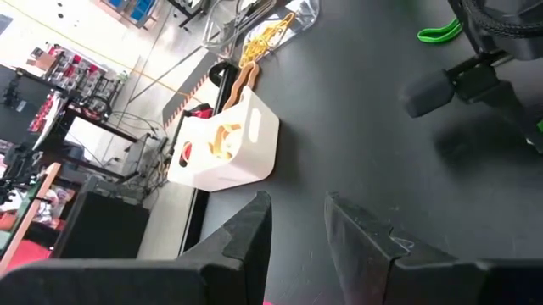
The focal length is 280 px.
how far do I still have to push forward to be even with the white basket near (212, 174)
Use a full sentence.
The along-axis distance from the fingertips to the white basket near (212, 174) works out to 300 mm.
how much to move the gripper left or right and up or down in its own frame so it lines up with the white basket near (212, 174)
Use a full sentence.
In the gripper's frame, pointing the fingers straight at the white basket near (212, 174) calls for a shift of 108 mm left and 121 mm down.
